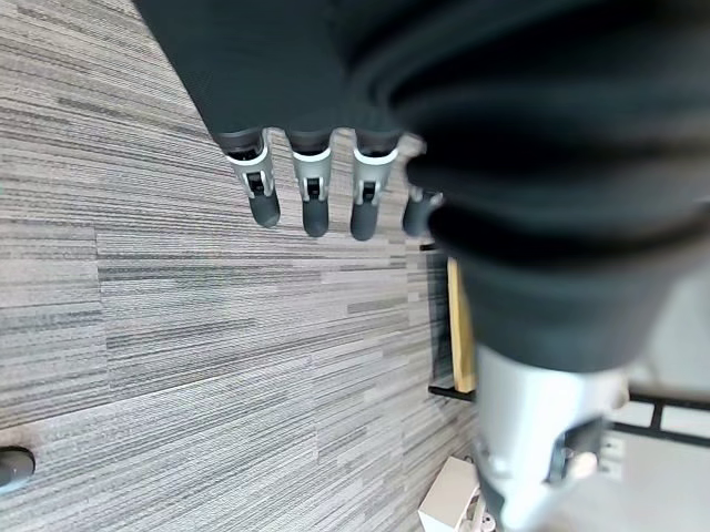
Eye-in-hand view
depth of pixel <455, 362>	1185 millimeters.
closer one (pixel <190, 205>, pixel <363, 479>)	Pixel <190, 205>.
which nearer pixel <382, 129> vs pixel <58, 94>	Pixel <382, 129>.
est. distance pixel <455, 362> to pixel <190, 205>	939 millimeters.
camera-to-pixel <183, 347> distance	619 millimeters.
